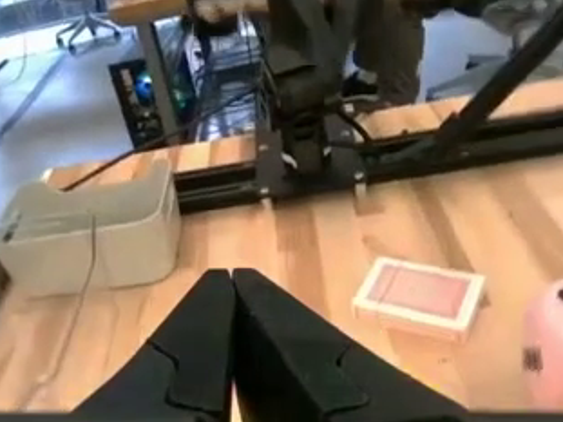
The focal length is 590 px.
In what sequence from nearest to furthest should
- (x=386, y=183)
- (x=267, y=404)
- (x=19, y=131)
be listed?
1. (x=267, y=404)
2. (x=386, y=183)
3. (x=19, y=131)

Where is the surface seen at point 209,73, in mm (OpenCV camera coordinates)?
(-336, -631, 2657)

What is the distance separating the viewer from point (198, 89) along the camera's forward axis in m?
2.548

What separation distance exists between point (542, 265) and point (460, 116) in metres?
0.194

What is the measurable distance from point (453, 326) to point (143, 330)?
271 mm

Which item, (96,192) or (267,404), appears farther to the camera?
(96,192)

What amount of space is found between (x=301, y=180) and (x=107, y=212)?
23.3 centimetres

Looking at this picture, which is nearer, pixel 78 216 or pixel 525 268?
pixel 525 268

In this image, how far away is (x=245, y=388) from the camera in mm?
90

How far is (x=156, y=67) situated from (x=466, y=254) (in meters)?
1.593

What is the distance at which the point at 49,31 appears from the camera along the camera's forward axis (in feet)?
13.963

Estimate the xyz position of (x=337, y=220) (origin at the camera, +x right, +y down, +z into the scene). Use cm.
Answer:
(5.7, 0.9, 65.0)

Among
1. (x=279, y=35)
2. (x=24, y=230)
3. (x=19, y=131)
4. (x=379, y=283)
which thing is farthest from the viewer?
(x=19, y=131)

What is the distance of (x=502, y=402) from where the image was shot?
44.0cm

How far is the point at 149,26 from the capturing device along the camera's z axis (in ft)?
6.135

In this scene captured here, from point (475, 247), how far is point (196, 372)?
548 mm

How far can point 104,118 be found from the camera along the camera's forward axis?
3.210 metres

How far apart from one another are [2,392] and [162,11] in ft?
4.886

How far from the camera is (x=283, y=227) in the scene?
0.656 metres

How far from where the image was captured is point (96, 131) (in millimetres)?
3073

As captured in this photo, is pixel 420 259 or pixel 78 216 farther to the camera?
pixel 78 216

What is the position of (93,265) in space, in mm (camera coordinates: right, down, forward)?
(-194, 56, 585)

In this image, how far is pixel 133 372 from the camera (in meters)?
0.065
